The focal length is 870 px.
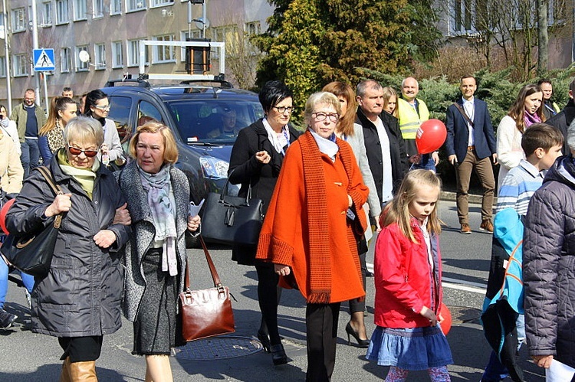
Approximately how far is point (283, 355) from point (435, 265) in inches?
67.2

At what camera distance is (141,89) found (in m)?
12.5

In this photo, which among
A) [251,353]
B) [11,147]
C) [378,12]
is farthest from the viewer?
[378,12]

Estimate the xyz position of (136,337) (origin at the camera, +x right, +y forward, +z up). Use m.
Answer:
(-0.88, 5.06, -0.85)

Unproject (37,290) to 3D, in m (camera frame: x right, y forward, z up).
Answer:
(-1.35, 4.71, -0.54)

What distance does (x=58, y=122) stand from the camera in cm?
1018

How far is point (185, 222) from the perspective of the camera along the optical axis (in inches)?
200

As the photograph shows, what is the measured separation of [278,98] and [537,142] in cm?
186

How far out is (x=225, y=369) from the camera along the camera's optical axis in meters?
6.20

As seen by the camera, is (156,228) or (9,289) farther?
(9,289)

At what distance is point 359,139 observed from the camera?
690cm

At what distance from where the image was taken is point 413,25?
1115 inches

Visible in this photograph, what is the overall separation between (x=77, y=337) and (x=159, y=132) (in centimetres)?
123

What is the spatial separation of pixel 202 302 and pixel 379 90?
3020 millimetres

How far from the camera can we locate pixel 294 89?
26.2m

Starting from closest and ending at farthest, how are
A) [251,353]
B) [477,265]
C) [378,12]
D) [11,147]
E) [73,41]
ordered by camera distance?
1. [251,353]
2. [11,147]
3. [477,265]
4. [378,12]
5. [73,41]

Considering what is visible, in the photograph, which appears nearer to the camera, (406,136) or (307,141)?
(307,141)

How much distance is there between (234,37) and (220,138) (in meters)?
26.3

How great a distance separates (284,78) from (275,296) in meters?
20.6

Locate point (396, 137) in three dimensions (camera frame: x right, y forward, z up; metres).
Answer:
(0.97, 7.75, 0.48)

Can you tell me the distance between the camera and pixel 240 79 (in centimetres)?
3600

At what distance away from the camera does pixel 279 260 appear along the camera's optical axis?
16.7 feet

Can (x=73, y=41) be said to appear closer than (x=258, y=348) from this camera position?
No
